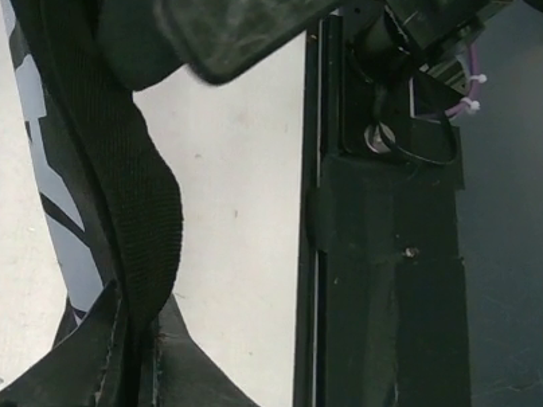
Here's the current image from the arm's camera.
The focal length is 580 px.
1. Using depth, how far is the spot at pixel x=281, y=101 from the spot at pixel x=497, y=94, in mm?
236 mm.
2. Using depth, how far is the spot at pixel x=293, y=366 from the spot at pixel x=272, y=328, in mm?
34 mm.
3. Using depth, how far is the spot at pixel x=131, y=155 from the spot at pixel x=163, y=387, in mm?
50 mm.
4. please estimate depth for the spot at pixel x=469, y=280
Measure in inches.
21.8 in.
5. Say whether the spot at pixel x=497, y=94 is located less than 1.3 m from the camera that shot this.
Yep.
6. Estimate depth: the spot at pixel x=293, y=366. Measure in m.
0.466 m.
